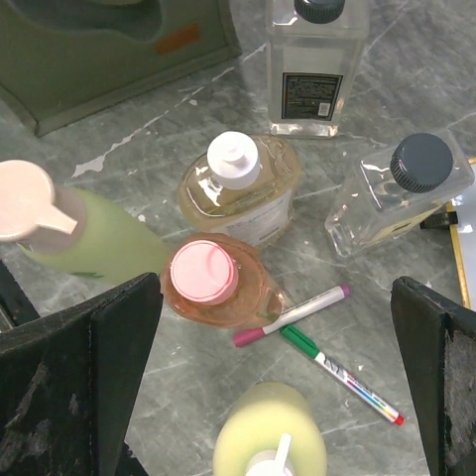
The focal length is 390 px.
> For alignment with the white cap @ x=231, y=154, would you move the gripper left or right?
Should be left.
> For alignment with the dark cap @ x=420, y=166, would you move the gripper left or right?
Should be right.
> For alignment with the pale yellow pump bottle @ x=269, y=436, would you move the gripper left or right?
Should be left.
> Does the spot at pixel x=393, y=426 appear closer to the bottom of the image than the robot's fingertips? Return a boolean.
True.
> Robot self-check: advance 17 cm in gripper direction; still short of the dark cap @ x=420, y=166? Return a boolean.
False
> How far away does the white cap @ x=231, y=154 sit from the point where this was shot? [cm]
I'd say 21.9 cm.
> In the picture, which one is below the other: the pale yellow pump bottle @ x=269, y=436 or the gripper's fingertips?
The pale yellow pump bottle @ x=269, y=436 appears below the gripper's fingertips in the picture.
